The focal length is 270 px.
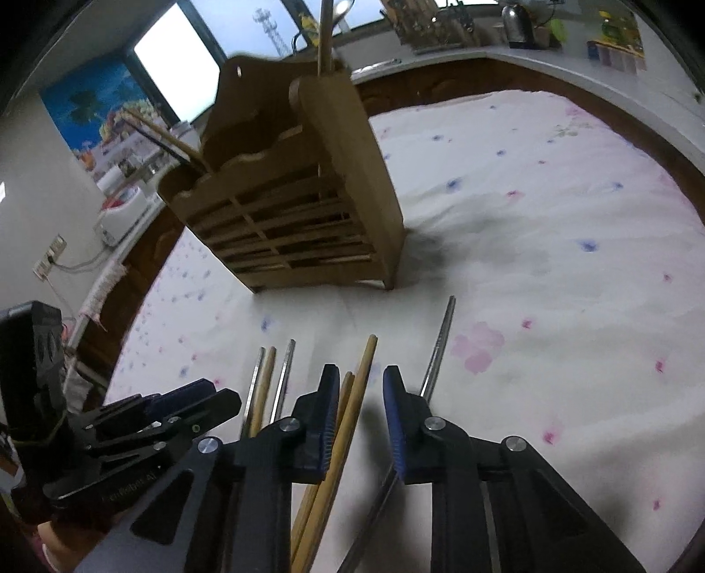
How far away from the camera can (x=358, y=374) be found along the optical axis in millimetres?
147

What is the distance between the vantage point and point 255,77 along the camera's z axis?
0.434 feet

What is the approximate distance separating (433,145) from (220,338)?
0.329 metres

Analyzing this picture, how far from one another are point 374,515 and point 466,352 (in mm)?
102

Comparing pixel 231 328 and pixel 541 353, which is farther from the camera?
pixel 231 328

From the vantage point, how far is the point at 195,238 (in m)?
0.447

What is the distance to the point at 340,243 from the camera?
168mm

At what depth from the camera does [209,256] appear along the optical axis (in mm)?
357

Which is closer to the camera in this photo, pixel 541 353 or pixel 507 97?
pixel 541 353

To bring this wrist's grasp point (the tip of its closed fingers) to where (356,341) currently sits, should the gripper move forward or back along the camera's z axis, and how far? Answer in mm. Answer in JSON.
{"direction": "forward", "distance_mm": 45}

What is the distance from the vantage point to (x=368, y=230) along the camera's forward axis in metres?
0.155

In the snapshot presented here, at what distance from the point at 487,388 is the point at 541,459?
6.9 centimetres

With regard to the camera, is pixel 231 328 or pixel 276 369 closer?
pixel 276 369

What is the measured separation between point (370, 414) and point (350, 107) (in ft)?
0.574

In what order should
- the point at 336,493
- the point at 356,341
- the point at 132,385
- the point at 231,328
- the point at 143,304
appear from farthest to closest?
the point at 143,304 > the point at 132,385 > the point at 231,328 > the point at 356,341 > the point at 336,493

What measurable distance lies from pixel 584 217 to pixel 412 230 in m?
0.150

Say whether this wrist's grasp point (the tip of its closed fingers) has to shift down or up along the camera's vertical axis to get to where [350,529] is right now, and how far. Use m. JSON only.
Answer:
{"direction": "down", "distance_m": 0.083}

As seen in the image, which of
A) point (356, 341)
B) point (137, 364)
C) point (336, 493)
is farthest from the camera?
point (137, 364)

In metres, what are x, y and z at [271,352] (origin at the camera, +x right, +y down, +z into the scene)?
(-0.063, 0.038, 0.189)

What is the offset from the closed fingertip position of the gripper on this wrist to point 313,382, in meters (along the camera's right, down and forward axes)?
(-0.030, 0.016, 0.039)

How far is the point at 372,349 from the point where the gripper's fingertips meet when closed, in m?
0.031

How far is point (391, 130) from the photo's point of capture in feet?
1.171

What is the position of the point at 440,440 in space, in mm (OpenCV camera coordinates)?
(25, 42, 71)

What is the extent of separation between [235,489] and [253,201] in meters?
0.152

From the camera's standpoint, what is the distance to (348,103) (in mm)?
124

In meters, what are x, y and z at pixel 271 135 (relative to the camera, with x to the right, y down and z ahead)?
(-0.062, -0.120, 0.162)

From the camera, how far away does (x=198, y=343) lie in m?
0.245
